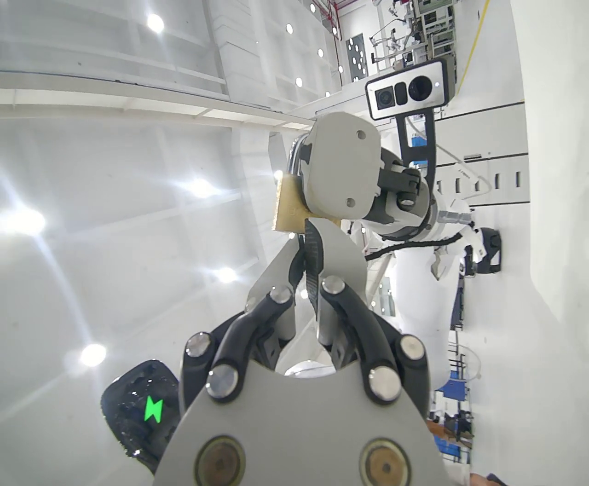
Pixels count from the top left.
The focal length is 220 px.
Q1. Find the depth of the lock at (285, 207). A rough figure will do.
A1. 14 cm

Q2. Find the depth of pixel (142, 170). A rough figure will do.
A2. 285 cm

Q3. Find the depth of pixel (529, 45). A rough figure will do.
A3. 32 cm

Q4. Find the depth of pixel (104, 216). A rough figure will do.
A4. 242 cm

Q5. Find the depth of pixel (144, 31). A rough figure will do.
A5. 294 cm

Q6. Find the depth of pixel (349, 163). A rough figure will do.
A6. 13 cm

